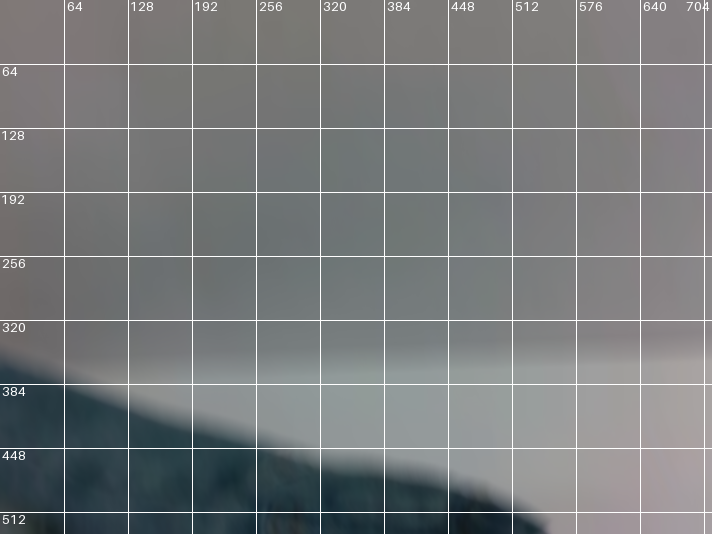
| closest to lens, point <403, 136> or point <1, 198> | point <403, 136> |
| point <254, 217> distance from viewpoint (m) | 0.418 |
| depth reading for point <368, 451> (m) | 0.347 |
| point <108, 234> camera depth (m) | 0.464 |
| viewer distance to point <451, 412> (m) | 0.361 |
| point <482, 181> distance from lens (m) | 0.359 |
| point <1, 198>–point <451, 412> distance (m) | 0.353 |
